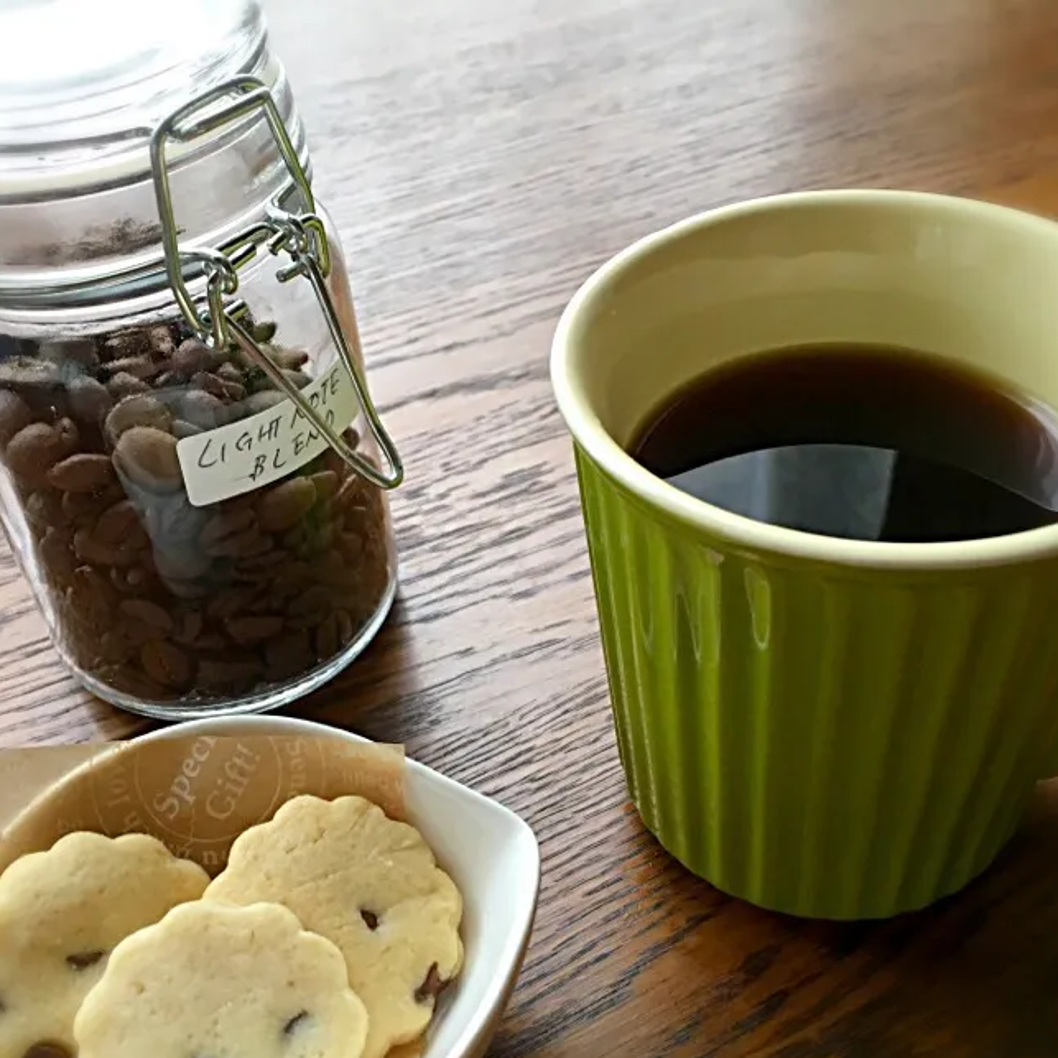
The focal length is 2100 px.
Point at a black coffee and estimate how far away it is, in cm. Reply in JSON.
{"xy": [867, 446], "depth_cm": 29.4}
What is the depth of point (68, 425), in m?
0.303
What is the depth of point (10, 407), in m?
0.305
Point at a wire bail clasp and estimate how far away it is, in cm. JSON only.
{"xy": [249, 245], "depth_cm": 30.1}
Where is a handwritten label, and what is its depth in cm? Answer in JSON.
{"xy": [265, 441], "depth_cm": 30.7}
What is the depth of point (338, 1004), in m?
0.271
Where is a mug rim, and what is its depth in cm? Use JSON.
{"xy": [904, 555], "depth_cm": 24.0}
